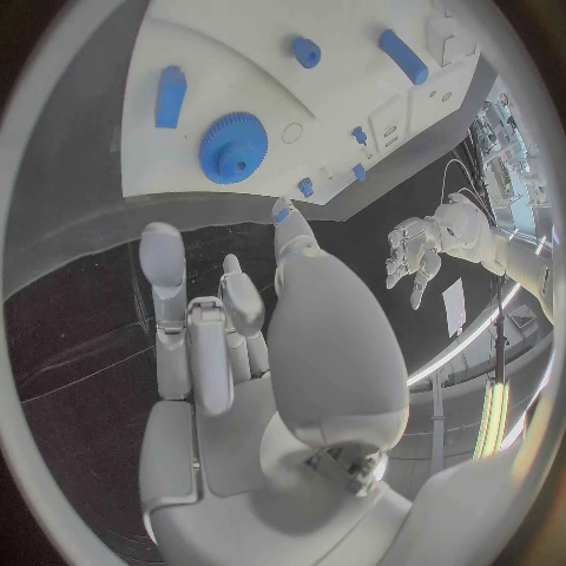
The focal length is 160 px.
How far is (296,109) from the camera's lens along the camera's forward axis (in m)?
0.110

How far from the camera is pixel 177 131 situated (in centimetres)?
8.2

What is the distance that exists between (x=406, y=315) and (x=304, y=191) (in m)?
1.059

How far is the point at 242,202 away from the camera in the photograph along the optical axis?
21.8 cm

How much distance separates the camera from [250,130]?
0.102 metres

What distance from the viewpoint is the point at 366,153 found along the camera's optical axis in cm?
20.6

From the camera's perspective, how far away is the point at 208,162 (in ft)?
0.361

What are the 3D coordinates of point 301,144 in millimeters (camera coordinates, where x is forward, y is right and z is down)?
(157, 27, -128)

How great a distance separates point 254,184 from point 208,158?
0.300 feet

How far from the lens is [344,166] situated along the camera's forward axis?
24.5 cm

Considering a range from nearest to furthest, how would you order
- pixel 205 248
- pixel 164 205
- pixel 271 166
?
pixel 164 205 → pixel 271 166 → pixel 205 248

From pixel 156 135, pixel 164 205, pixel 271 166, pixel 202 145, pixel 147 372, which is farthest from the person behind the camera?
pixel 147 372

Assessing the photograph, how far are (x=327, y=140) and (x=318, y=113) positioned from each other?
65 mm

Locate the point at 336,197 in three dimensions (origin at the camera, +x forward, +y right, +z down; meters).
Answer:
(0.377, 0.154, -0.178)

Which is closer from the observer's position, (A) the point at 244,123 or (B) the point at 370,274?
(A) the point at 244,123

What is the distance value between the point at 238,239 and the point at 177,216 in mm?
629

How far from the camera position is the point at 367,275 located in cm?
92.4

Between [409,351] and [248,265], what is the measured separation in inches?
46.30

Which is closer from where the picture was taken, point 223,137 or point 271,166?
point 223,137

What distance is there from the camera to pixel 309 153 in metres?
0.179

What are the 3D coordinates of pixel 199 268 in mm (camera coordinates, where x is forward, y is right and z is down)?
(680, -359, -53)

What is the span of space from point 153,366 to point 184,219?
1.925ft

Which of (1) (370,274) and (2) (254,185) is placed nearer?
(2) (254,185)
